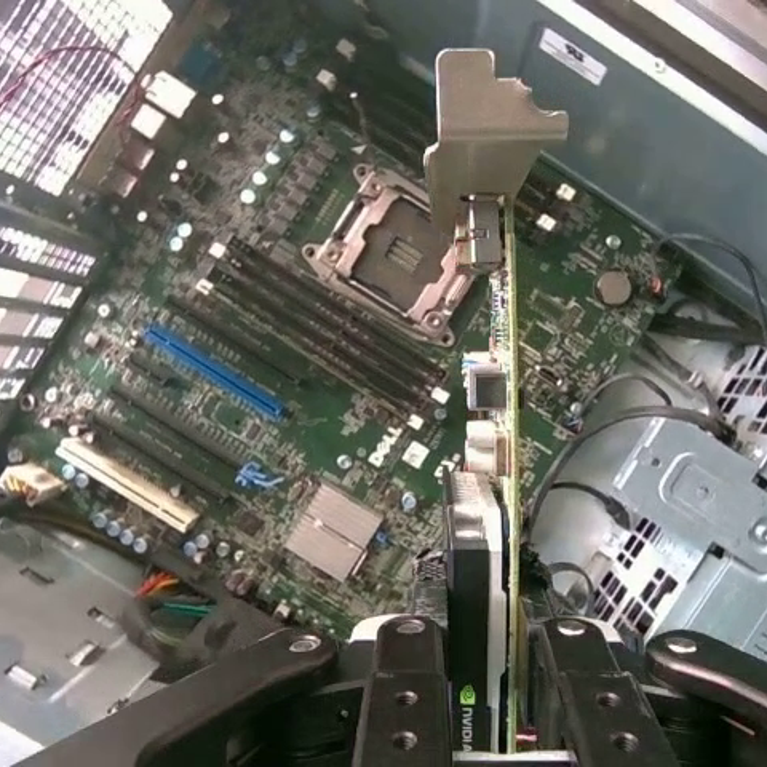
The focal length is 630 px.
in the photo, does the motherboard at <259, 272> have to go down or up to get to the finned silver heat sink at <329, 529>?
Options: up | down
down
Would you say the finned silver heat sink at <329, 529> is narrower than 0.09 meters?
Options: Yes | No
Yes
